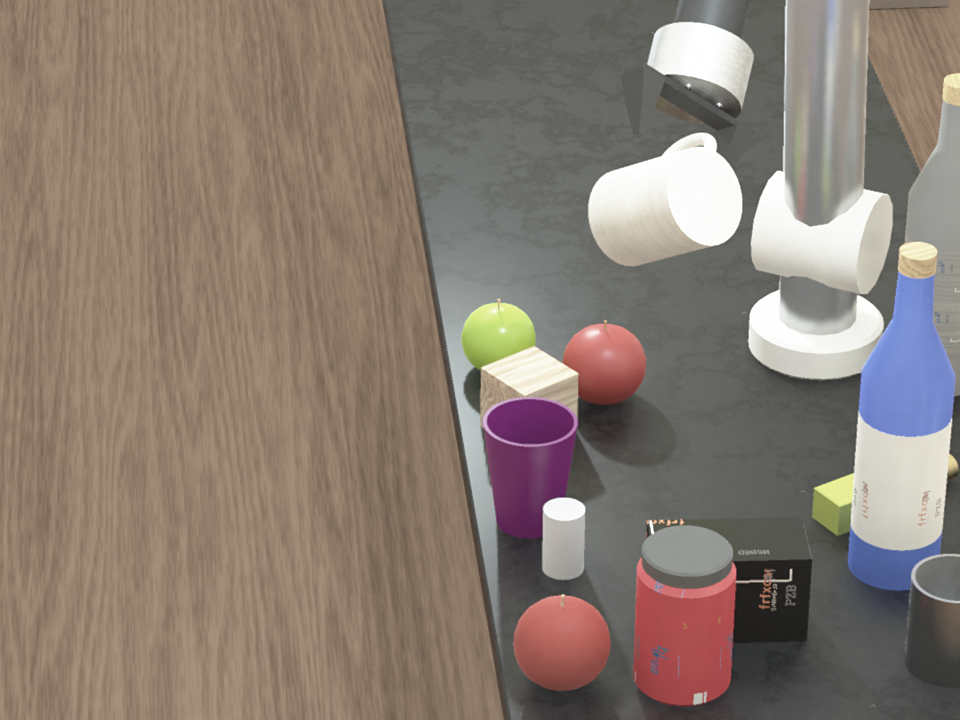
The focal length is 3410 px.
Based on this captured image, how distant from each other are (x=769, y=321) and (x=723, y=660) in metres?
0.551

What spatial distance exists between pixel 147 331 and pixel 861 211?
165.7 cm

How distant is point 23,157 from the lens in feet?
16.278

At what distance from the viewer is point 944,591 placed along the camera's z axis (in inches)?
108.40

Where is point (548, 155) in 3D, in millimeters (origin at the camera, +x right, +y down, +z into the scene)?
(71, -211, 3524)

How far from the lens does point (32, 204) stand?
483.5 centimetres

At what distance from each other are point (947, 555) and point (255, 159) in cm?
237.4

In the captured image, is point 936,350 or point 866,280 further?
point 866,280

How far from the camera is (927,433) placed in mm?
2764

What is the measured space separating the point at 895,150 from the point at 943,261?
0.517 m

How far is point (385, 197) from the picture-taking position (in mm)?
4860

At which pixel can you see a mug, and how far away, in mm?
(666, 204), 2645 mm

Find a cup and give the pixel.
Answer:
(528, 460)

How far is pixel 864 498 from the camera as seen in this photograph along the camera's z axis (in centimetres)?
281.2

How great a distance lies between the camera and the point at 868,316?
3.166m

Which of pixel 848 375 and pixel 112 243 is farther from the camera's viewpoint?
pixel 112 243

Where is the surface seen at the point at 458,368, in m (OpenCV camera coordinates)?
(-0.020, 0.008, 3.149)

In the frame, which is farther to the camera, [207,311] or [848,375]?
[207,311]

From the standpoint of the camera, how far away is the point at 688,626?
2.650 meters
